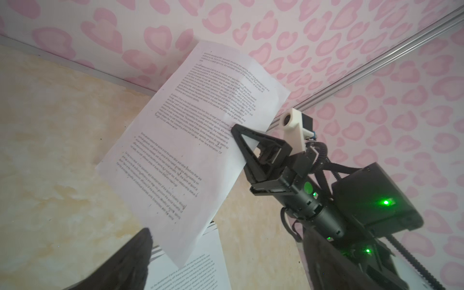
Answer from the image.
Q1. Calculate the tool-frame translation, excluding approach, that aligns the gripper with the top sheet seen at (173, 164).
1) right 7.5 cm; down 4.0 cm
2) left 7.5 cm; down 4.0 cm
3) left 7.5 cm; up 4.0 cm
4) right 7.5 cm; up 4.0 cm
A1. 2) left 7.5 cm; down 4.0 cm

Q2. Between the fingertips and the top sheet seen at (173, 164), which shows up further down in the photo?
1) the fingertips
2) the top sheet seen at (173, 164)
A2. 1) the fingertips

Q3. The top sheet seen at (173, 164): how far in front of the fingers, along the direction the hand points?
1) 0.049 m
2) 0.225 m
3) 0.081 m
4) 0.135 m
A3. 4) 0.135 m

